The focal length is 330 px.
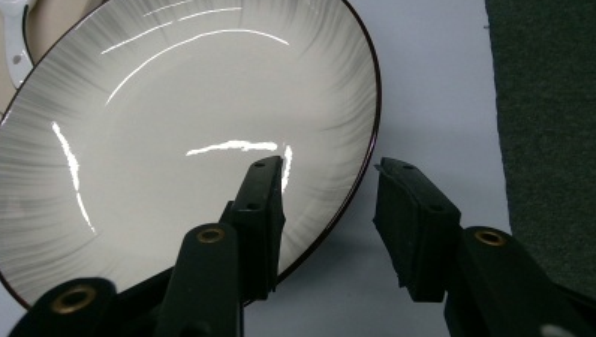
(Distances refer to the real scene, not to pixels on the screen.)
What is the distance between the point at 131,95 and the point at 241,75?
0.225 feet

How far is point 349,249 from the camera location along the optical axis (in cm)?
13.8

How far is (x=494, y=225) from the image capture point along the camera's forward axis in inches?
5.08

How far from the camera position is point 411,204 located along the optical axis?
8.1cm

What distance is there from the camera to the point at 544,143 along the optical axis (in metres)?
0.787

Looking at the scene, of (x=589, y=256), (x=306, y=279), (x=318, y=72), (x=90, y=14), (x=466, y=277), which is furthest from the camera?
(x=589, y=256)

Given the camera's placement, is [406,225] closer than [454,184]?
Yes

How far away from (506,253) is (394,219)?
0.031 m

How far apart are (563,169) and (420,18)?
31.95 inches

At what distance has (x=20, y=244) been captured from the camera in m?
0.143

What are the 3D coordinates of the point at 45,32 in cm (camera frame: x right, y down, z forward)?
(-17.8, -9.6, 23.1)

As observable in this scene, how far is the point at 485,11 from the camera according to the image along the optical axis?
16.7 cm

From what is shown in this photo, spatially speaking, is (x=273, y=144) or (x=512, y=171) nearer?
(x=273, y=144)

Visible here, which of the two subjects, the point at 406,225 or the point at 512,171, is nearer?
the point at 406,225

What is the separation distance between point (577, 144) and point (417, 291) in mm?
948

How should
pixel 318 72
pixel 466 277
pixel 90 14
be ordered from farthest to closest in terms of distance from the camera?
pixel 90 14, pixel 318 72, pixel 466 277

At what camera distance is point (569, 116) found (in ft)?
2.627

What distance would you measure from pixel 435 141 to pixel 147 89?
15.8 centimetres

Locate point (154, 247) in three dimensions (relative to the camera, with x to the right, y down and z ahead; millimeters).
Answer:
(-68, 38, 153)

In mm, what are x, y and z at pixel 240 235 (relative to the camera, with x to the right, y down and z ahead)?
(-13, 16, 76)

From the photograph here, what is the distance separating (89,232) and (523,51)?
1.091m

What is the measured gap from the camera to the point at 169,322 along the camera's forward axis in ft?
0.163

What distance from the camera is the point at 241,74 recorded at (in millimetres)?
174
